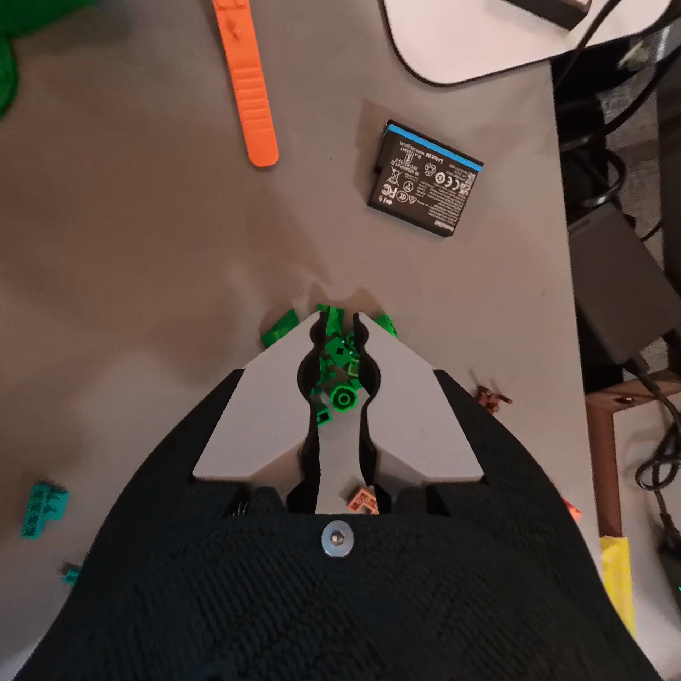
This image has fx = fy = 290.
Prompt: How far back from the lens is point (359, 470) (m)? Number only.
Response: 0.186

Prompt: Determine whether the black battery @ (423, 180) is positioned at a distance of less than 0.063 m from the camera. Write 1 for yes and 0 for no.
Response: 0

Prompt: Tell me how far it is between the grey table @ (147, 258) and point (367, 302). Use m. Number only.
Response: 0.122

